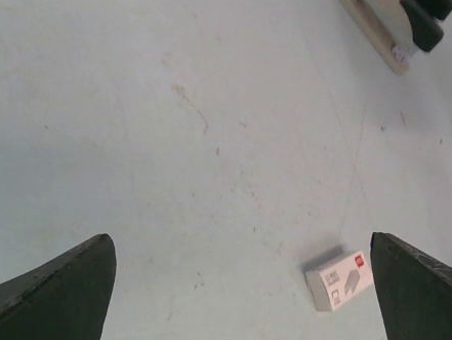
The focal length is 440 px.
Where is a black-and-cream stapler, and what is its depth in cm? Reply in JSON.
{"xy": [397, 1], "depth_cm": 47.0}
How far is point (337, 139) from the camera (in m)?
0.410
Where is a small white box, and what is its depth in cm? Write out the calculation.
Pixel: (342, 277)
Opposite edges: (331, 260), (349, 299)
Size in the image = √((349 − 331)² + (299 − 260)²) = 43 px
Physical size ≈ 3.2 cm
Distance from the camera = focal length × physical size ÷ size in the image = 440 × 3.2 ÷ 43 = 32.7 cm
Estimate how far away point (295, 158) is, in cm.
36.8
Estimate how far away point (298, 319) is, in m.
0.316
